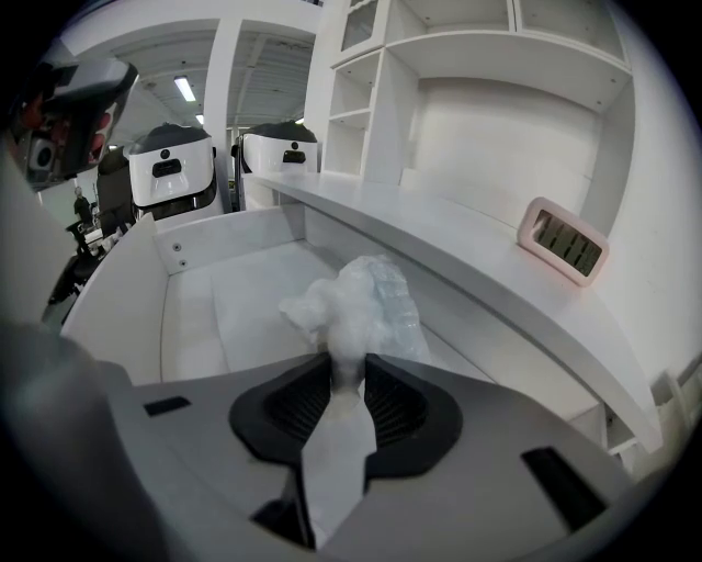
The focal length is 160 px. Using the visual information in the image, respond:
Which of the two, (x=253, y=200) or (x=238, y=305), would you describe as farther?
(x=253, y=200)

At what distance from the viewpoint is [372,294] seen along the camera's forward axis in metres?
0.11

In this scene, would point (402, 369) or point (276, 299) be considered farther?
point (276, 299)

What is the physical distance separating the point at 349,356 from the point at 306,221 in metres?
0.30

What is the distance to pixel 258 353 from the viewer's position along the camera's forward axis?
135 mm

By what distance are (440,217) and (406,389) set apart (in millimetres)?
196

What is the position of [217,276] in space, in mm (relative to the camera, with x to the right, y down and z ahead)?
(-208, 0, 219)

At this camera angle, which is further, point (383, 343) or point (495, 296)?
point (383, 343)

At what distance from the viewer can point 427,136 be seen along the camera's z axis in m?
0.54

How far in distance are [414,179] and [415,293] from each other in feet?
2.12

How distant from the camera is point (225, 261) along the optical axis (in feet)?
0.82

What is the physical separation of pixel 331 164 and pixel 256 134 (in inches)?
24.93

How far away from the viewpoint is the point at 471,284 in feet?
0.27

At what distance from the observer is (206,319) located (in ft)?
0.50

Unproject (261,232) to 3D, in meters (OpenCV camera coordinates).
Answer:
(-0.167, -0.083, 0.284)

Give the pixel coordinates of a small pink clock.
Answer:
[563,239]

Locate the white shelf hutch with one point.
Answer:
(495,66)

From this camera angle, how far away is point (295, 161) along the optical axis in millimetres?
969

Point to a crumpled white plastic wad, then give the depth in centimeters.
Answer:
[357,307], 10.5 centimeters

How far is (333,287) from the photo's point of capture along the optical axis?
0.372ft
